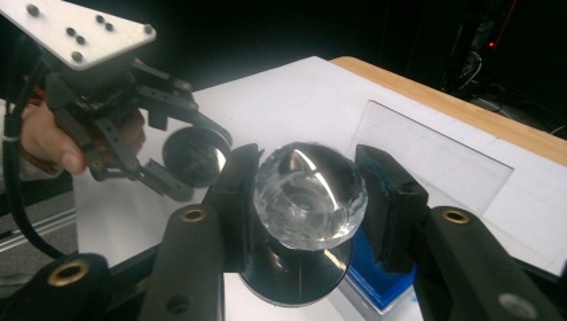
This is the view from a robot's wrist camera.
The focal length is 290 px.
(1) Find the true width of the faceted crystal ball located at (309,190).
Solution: 1.3 inches
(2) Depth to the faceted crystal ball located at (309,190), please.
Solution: 3.5 inches
